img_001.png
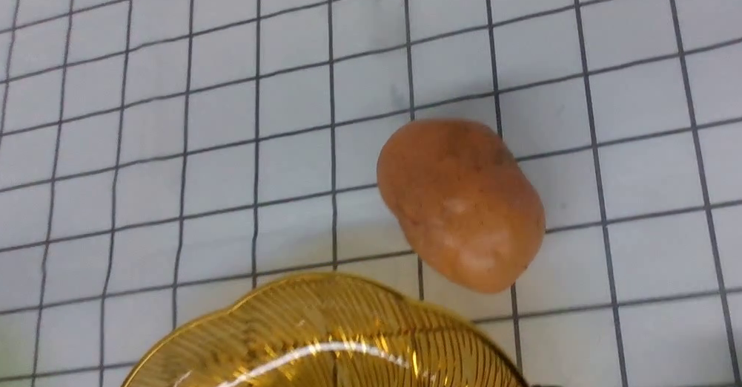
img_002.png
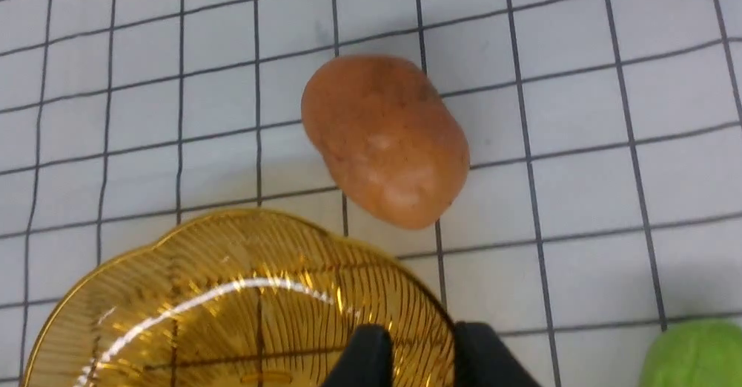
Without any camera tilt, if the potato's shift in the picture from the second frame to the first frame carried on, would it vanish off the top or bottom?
bottom
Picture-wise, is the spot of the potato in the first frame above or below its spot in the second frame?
below
